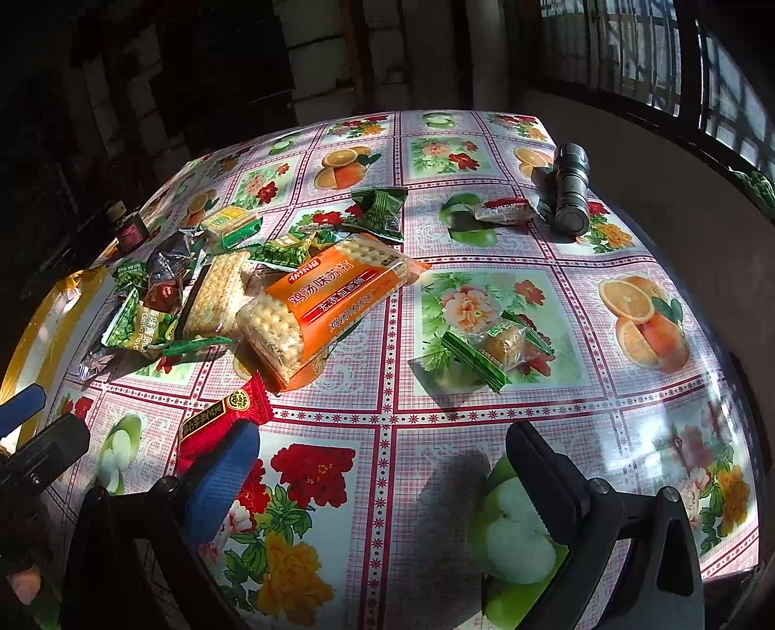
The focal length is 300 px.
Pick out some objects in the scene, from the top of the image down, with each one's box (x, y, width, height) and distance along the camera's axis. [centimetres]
- black flashlight: [553, 143, 36, 94]; 23.7 cm
- green snack packet: [342, 187, 66, 56]; 23.1 cm
- red white snack packet: [471, 197, 65, 28]; 22.9 cm
- green clear snack packet: [200, 205, 63, 50]; 26.1 cm
- green clear snack packet: [247, 232, 68, 39]; 20.0 cm
- orange cracker package: [236, 234, 193, 151]; 16.5 cm
- green snack packet: [101, 288, 76, 68]; 17.1 cm
- green clear snack packet: [440, 311, 115, 81]; 13.1 cm
- red snack packet: [176, 373, 98, 102]; 12.5 cm

